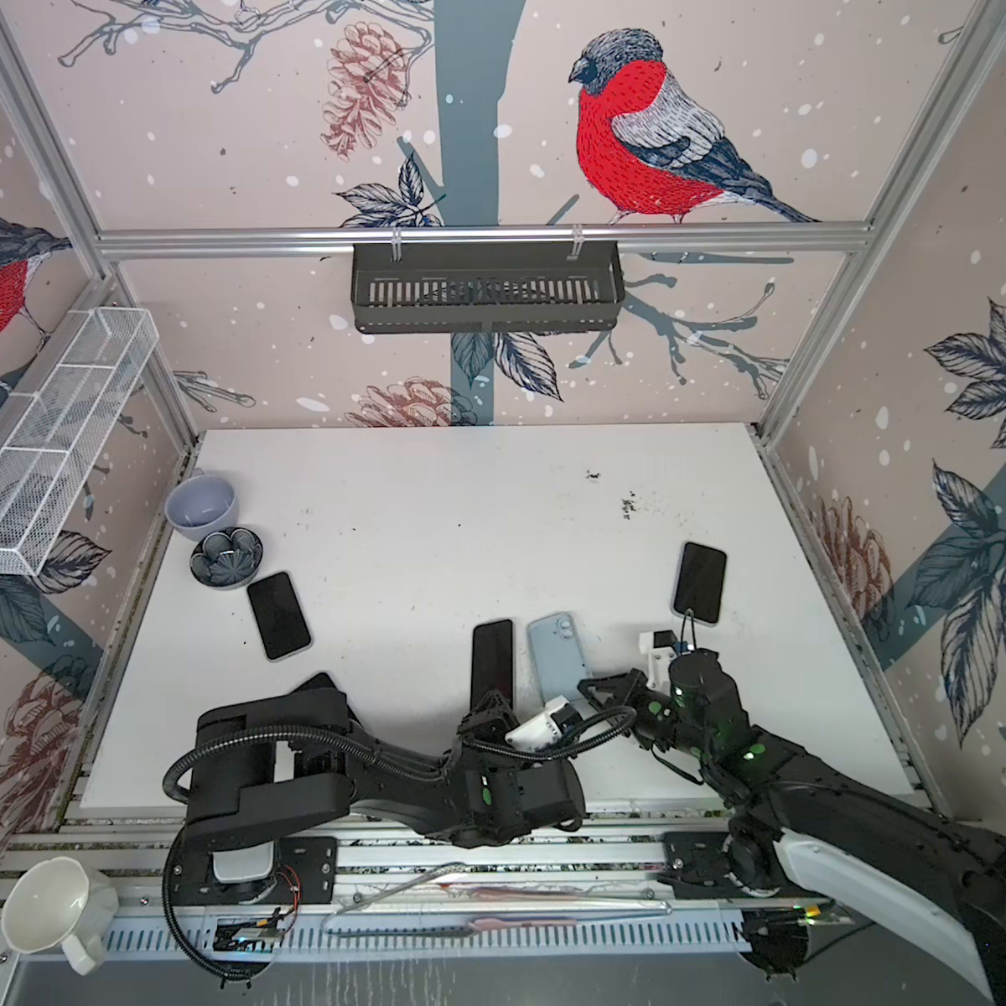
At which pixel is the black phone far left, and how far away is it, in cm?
(284, 630), 95.8 cm
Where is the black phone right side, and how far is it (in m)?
(705, 573), 1.035 m
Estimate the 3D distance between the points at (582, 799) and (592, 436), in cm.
73.9
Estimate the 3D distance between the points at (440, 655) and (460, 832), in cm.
35.2
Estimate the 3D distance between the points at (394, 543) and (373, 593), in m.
0.100
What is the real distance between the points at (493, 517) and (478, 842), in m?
0.591
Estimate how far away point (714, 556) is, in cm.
105.1
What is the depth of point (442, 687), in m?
0.897
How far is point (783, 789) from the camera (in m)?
0.594
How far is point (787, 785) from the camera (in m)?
0.593
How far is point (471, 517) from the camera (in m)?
1.114
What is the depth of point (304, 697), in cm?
47.9
